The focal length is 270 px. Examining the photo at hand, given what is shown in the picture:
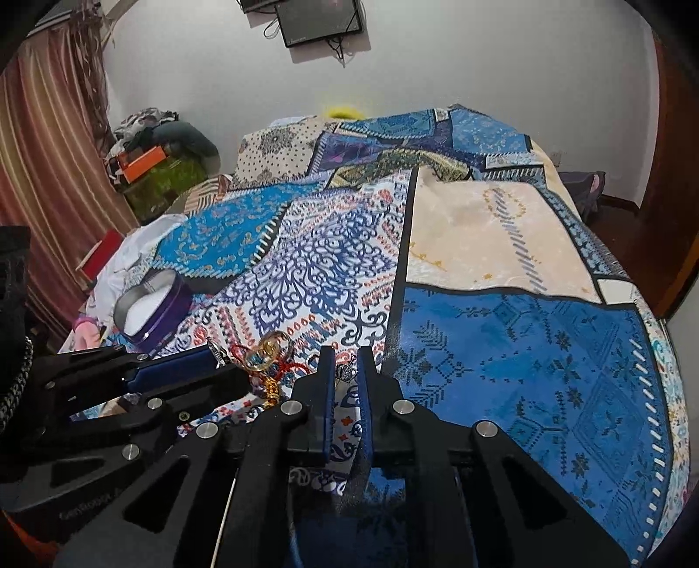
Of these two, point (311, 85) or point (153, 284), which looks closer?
point (153, 284)

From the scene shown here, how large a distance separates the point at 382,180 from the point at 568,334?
22.0 cm

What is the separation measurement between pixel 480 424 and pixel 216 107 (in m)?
1.87

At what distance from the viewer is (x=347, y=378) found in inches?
5.12

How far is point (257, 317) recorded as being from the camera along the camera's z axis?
17.1cm

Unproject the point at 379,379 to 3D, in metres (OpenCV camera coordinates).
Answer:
(0.014, 0.033, 0.095)

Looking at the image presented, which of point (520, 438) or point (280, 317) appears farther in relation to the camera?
point (280, 317)

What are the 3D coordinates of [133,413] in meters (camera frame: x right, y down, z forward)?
(-0.077, 0.046, 0.070)

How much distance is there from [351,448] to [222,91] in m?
1.82

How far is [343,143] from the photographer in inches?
23.44

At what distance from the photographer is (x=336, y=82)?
1.11 metres

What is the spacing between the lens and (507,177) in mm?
408

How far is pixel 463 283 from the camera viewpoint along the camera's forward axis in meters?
0.17

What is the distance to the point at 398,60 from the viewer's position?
0.95 m

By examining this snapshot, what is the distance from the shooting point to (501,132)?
0.49 m

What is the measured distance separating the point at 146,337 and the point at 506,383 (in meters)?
0.29

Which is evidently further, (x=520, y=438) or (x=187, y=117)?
(x=187, y=117)
